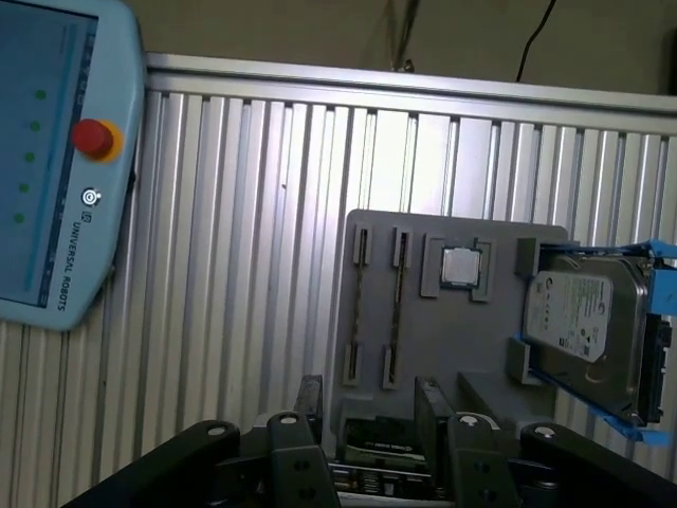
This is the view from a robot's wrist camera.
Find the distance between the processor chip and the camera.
About 0.378 m.

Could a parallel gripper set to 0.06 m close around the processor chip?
Yes.

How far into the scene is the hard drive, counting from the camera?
About 0.298 m.

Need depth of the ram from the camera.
About 0.387 m.

